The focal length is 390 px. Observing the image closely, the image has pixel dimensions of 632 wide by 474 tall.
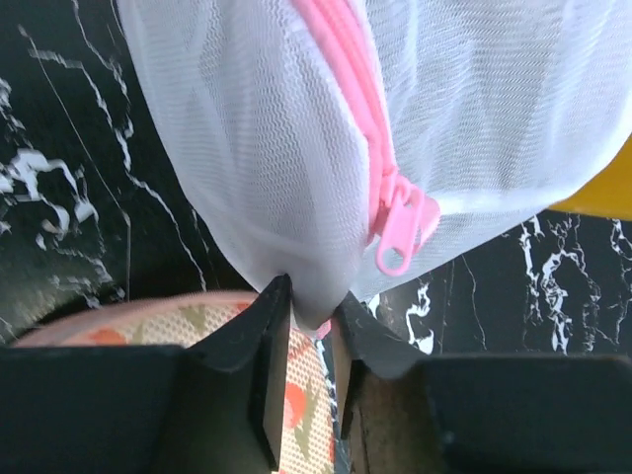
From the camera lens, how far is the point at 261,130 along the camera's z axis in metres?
0.101

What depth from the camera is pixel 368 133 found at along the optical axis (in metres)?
0.092

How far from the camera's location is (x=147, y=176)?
19.8 centimetres

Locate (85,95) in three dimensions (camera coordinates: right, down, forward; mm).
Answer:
(-113, -71, 185)

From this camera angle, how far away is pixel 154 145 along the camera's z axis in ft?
0.652

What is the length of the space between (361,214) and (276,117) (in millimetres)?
32

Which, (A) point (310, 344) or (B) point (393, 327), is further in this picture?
(B) point (393, 327)

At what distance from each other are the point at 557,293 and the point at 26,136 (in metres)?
0.383

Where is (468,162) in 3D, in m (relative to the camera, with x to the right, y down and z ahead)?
(0.059, -0.031, 0.151)

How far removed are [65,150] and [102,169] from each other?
1.8 cm

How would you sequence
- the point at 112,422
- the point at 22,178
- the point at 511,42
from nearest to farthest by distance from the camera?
the point at 112,422
the point at 511,42
the point at 22,178

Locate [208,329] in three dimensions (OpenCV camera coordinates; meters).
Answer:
(-0.052, 0.042, 0.184)

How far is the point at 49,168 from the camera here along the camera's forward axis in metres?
0.182

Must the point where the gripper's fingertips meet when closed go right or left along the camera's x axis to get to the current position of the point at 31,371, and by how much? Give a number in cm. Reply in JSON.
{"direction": "left", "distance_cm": 2.3}

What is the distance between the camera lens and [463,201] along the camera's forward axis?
0.156 metres

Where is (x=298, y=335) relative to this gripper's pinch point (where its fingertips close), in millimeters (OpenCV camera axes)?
(-8, 32, 62)

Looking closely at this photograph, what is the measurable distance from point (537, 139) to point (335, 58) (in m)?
0.099

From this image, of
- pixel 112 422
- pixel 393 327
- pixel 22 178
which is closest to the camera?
pixel 112 422

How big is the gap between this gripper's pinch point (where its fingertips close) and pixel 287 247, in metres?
0.034

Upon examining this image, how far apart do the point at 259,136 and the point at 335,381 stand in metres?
0.064

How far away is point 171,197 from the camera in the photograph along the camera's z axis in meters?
0.204

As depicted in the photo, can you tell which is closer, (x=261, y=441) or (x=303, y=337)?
(x=261, y=441)

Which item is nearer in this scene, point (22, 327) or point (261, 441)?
point (261, 441)

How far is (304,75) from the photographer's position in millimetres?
86

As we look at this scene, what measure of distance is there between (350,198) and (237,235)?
0.188 feet

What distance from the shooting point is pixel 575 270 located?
0.332 m

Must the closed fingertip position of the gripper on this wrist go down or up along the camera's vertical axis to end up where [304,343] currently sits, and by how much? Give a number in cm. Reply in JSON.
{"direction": "down", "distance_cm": 3.8}
